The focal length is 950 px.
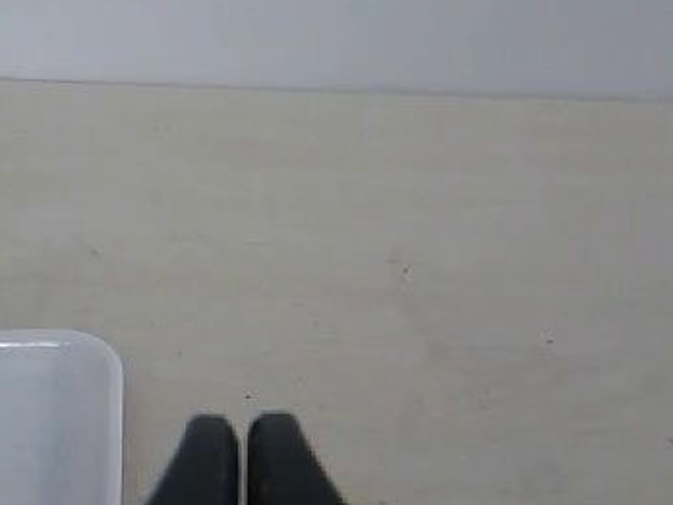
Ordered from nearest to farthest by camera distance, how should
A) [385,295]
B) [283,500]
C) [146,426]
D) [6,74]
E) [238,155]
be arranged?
[283,500]
[146,426]
[385,295]
[238,155]
[6,74]

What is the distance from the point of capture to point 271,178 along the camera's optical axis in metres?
0.55

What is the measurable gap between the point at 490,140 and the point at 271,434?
20.78 inches

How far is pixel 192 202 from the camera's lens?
1.709 ft

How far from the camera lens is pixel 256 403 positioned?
392 millimetres

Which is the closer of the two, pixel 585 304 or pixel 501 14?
pixel 585 304

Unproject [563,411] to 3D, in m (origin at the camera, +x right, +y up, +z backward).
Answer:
(0.093, -0.066, -0.408)

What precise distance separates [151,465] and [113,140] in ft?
0.89

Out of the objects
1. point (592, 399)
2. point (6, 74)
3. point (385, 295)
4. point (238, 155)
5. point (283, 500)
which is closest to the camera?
point (283, 500)

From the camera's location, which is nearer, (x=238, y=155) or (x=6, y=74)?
(x=238, y=155)

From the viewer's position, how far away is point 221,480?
0.319ft

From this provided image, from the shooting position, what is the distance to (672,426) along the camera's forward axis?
40.7 cm

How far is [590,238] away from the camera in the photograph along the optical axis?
1.731 feet

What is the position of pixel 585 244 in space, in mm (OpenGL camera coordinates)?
(131, 4, -521)

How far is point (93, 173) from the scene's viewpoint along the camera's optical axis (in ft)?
1.77

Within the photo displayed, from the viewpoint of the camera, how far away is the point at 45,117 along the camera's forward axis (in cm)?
59.3

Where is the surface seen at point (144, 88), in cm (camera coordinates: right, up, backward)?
(-13.1, 11.3, -64.1)

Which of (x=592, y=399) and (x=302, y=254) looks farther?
(x=302, y=254)

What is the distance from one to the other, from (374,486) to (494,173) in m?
0.27

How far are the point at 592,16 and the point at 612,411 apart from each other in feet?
1.08

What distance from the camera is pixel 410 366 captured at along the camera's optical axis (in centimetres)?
42.1

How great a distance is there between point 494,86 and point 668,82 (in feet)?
0.39

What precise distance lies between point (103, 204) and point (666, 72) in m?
0.40
